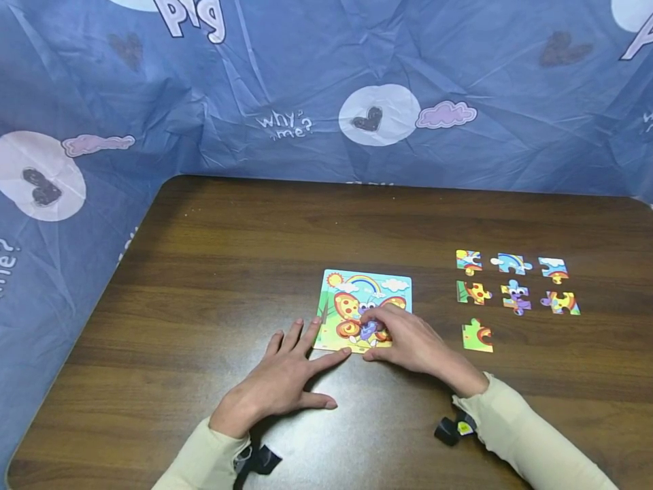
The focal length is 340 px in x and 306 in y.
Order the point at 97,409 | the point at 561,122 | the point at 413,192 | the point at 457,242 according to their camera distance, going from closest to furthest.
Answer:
1. the point at 97,409
2. the point at 561,122
3. the point at 457,242
4. the point at 413,192

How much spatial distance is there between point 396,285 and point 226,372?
0.297 meters

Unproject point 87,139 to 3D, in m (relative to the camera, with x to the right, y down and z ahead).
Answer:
(-0.333, -0.163, 0.491)

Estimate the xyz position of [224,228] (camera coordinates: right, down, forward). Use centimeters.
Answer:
(-19.1, -3.5, 65.2)

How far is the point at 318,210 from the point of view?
67.4 centimetres

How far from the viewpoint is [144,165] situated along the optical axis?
60.6 centimetres

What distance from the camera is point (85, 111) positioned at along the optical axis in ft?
1.412

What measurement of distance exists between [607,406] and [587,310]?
0.159 meters

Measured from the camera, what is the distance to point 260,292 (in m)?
0.564

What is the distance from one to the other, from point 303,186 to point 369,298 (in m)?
0.309

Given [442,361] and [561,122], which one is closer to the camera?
[442,361]

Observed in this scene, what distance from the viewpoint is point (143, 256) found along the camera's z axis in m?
0.614

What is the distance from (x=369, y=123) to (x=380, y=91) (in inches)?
2.53

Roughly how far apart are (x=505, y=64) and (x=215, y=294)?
1.855ft

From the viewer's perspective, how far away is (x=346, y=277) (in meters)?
0.576

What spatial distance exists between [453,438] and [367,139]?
49.8 cm

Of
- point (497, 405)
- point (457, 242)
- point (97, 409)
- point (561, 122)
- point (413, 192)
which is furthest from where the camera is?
point (413, 192)

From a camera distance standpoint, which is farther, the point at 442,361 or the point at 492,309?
the point at 492,309

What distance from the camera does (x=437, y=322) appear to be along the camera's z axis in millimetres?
528

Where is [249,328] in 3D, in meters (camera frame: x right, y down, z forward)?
(-0.118, 0.142, 0.530)

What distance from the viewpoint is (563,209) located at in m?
0.674

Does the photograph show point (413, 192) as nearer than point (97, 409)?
No

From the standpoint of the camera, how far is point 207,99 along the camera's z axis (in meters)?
0.575
